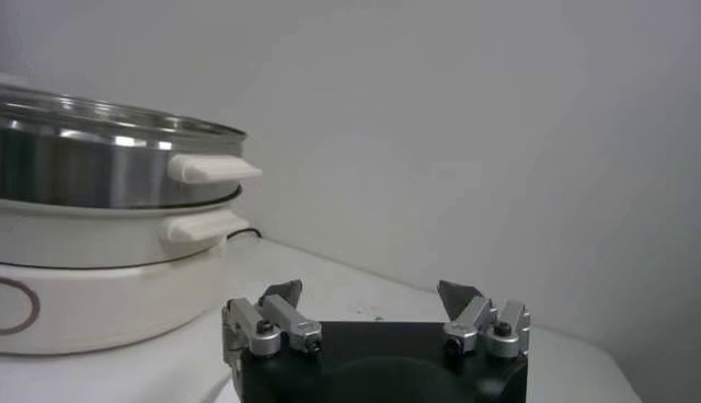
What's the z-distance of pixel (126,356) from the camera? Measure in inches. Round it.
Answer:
14 inches
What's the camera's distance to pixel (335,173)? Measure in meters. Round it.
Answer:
0.67 meters
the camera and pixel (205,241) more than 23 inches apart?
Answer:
Nope
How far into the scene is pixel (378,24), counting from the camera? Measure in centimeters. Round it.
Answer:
61 centimeters
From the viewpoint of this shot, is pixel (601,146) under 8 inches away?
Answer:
Nope
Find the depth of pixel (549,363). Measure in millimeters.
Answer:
488 millimeters
